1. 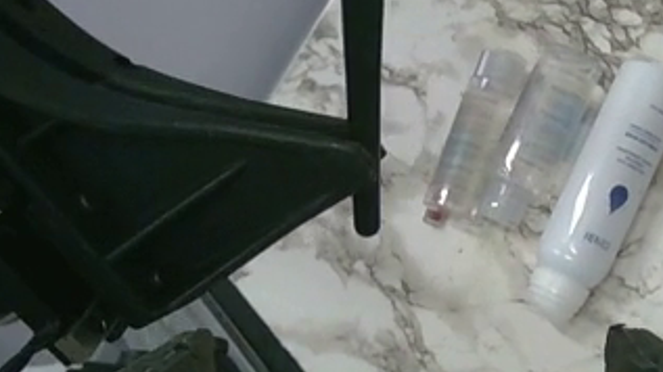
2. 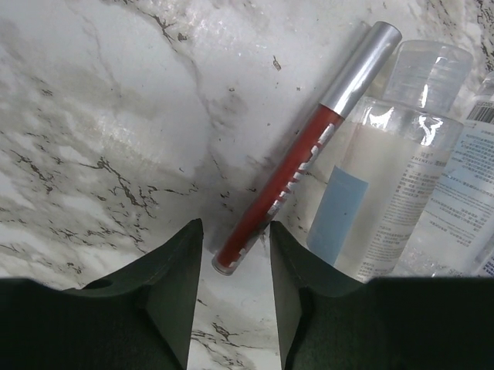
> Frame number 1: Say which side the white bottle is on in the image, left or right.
Right.
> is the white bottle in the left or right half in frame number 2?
Right.
